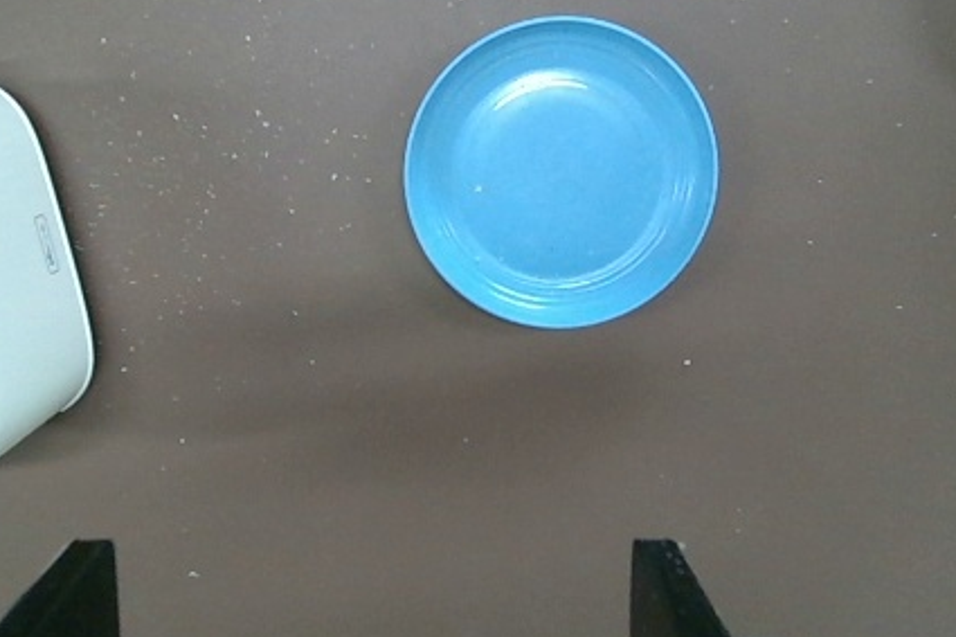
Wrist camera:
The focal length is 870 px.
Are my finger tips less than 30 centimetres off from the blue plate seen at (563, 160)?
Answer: No
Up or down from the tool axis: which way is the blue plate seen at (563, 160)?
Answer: Up
